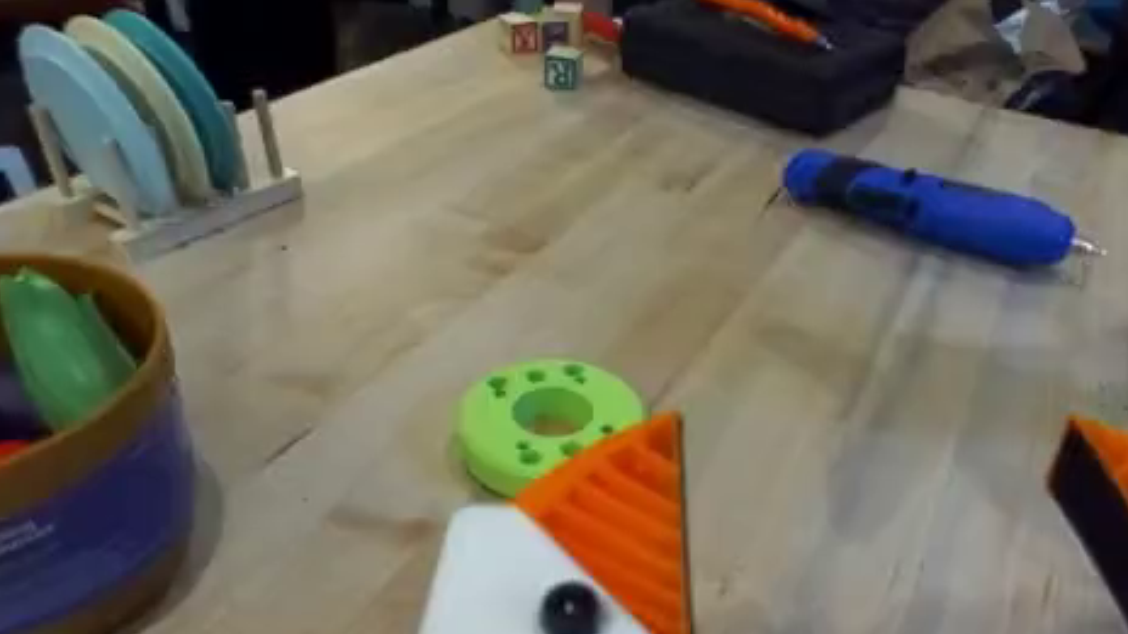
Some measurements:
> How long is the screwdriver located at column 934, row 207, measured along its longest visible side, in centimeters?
24.2 cm
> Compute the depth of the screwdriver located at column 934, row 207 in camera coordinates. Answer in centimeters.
61.7 cm
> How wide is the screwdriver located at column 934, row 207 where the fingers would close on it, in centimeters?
4.6 cm
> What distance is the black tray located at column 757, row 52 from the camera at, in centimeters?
76.7 cm
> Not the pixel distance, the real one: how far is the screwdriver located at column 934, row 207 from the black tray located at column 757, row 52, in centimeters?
25.0 cm
